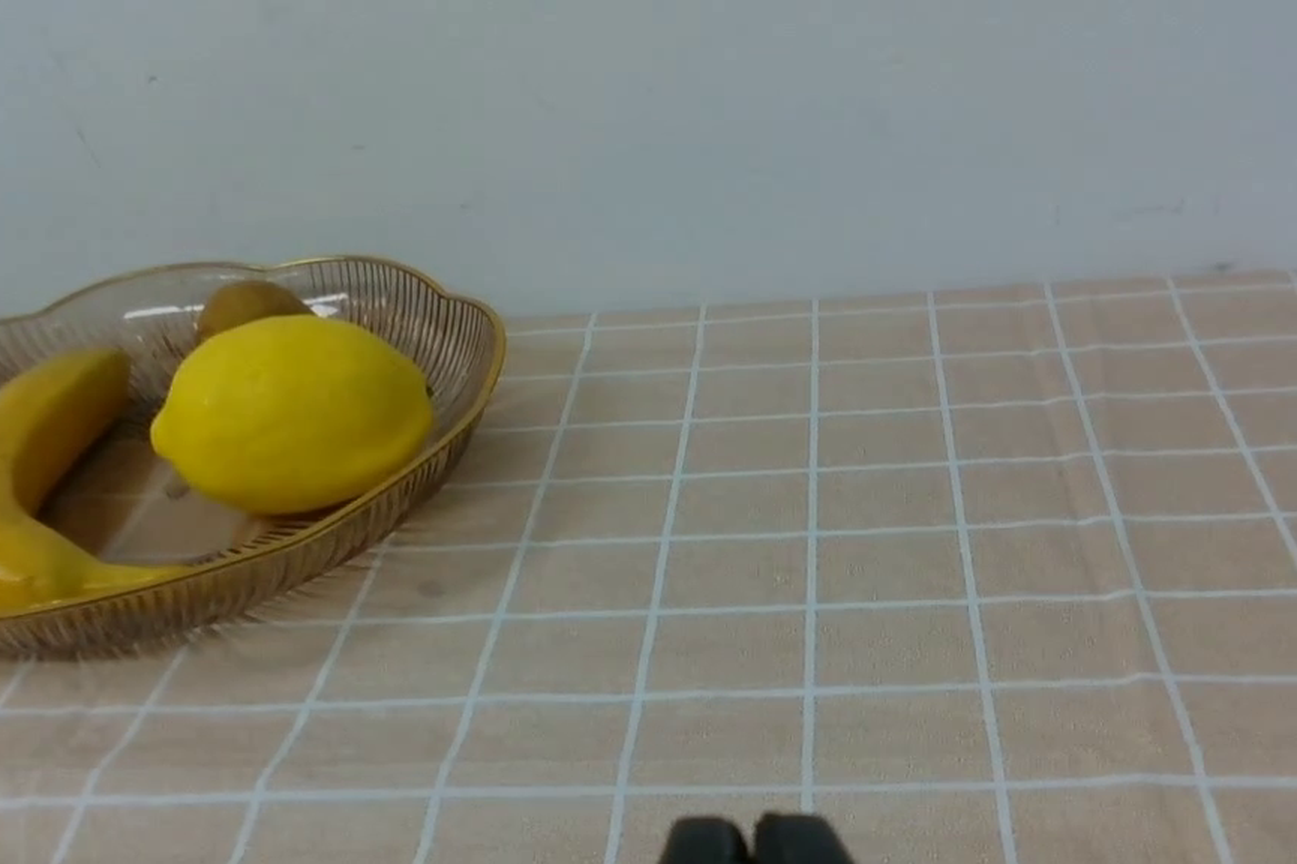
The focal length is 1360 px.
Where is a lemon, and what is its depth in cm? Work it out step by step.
Location: (293, 422)
Endpoints: (157, 450), (421, 377)
Size in the image = √((421 - 157)² + (450 - 377)²) = 274 px
Physical size ≈ 8.9 cm
Distance from the camera = focal length × physical size / size in the image = 1360 × 8.9 / 274 = 44.2 cm
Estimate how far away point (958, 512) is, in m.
0.44
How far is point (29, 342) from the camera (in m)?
0.53
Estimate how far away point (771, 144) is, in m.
0.56
